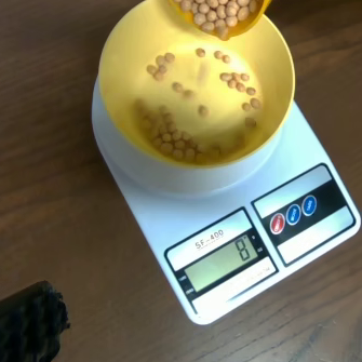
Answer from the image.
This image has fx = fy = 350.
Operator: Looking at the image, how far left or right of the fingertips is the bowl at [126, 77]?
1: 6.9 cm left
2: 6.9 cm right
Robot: 1
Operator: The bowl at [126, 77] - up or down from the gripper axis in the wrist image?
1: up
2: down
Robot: 1
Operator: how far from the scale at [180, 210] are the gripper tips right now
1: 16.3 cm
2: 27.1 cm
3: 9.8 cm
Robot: 1
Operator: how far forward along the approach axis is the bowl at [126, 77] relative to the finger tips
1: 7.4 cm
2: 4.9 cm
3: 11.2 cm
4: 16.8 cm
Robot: 4
